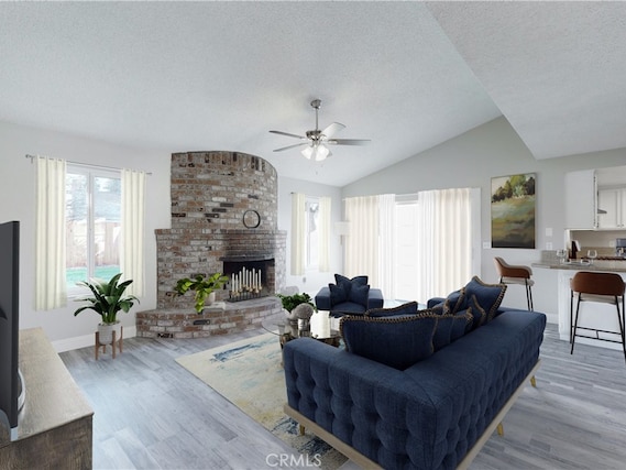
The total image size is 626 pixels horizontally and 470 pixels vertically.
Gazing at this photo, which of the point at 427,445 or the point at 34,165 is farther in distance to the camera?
the point at 34,165

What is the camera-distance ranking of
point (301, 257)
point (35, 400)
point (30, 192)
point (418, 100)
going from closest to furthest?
point (35, 400)
point (30, 192)
point (418, 100)
point (301, 257)

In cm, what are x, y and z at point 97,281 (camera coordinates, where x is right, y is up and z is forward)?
(-263, -56, 361)

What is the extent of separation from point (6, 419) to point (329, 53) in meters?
3.38

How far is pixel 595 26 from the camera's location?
2.33 meters

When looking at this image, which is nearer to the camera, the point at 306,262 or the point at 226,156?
the point at 226,156

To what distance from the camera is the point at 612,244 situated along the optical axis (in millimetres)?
4733

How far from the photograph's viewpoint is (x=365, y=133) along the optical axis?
499cm

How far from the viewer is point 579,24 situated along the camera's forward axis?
230cm

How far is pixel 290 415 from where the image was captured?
205cm

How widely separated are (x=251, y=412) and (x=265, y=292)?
3056 mm

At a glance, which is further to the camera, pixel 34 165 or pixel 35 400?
pixel 34 165

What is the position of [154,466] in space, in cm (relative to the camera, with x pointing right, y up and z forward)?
(-95, -138, 180)

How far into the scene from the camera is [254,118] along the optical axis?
3956mm

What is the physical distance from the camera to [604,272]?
3.53 meters

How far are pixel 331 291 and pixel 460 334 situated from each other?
8.13ft

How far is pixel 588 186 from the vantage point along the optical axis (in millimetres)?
4623

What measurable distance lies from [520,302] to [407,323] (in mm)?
4549

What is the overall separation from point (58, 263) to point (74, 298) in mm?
471

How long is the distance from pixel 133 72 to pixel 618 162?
6.12 metres

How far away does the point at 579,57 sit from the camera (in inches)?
105

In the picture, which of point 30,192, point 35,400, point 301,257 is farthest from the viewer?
point 301,257

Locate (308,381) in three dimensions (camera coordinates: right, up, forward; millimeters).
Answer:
(-33, -906, 1904)
